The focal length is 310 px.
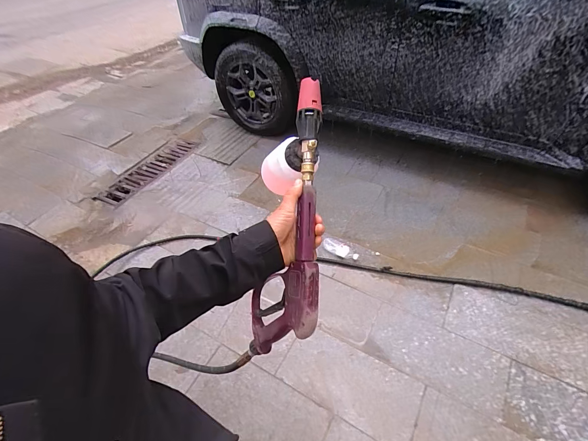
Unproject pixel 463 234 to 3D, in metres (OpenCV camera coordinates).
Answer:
(1.096, 0.088, 2.021)

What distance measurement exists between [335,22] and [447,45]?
2.223ft

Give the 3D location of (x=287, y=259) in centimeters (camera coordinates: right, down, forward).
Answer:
(-1.1, 6.8, 53.7)

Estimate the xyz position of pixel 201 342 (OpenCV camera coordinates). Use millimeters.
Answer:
(-466, 618, 1580)

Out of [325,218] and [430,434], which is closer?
[430,434]

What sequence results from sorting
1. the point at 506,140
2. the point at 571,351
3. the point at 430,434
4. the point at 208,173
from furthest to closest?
the point at 208,173, the point at 506,140, the point at 571,351, the point at 430,434

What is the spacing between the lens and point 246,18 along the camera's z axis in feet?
6.936

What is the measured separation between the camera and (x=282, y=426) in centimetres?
132.7

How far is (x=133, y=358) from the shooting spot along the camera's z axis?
29.5 centimetres

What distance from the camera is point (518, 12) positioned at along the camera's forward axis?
1.474 metres

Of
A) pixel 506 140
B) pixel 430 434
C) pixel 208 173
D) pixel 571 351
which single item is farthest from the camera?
pixel 208 173

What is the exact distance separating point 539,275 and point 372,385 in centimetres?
117.7

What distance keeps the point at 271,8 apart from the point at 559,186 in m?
2.125

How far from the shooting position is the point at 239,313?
1.648 m

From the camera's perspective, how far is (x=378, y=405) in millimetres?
1379

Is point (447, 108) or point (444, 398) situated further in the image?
point (447, 108)

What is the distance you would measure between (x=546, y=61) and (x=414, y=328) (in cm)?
150.1

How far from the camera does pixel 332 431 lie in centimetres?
130.8

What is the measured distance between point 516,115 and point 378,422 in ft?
5.961

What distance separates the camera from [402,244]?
1.998 metres

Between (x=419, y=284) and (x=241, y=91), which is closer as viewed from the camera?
(x=419, y=284)

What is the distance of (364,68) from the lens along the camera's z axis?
207.8cm

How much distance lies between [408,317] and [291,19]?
75.54 inches
